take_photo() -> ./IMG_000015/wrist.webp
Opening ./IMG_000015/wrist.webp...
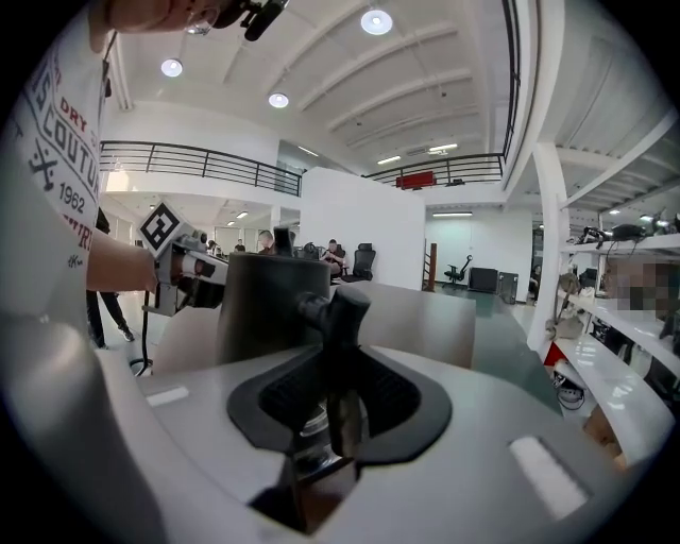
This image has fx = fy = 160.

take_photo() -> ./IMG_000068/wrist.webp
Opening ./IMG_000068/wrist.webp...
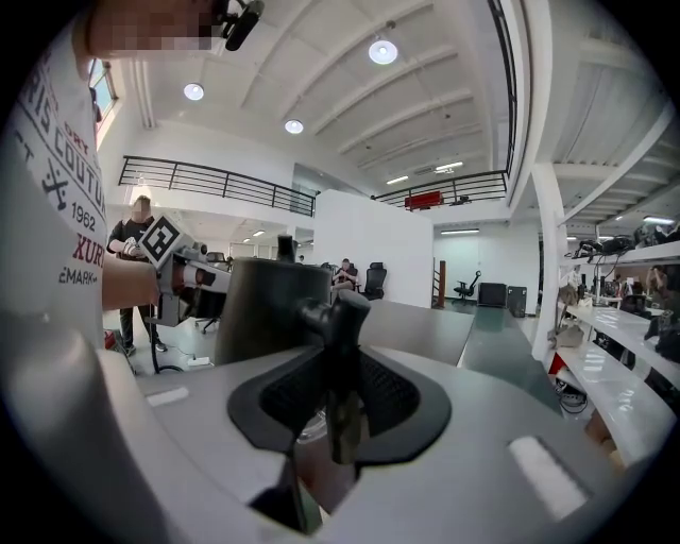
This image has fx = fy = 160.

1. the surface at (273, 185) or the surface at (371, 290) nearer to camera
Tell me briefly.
That's the surface at (371, 290).
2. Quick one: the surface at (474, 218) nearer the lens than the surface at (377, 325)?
No.
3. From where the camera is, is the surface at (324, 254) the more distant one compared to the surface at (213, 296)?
Yes.
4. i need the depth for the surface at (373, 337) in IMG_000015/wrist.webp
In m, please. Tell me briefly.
I'd estimate 0.41 meters.
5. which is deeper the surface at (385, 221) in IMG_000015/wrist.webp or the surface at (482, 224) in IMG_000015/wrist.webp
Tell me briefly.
I'd go with the surface at (482, 224) in IMG_000015/wrist.webp.
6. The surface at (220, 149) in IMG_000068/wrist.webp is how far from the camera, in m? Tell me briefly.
The depth is 3.30 meters.
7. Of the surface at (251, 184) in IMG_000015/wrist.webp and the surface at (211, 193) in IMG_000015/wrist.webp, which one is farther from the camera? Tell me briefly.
The surface at (251, 184) in IMG_000015/wrist.webp, by depth.
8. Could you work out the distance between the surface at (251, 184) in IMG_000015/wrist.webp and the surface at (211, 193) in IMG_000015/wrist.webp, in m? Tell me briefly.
Looks like 1.10 meters.
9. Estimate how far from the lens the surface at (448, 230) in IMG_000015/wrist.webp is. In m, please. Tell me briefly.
Approximately 4.15 meters.
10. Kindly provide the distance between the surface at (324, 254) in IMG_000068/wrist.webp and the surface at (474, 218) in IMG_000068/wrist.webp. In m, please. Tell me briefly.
About 4.10 meters, straight-line.
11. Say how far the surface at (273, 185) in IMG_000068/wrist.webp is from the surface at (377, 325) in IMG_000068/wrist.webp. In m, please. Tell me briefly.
They're about 5.05 meters apart.
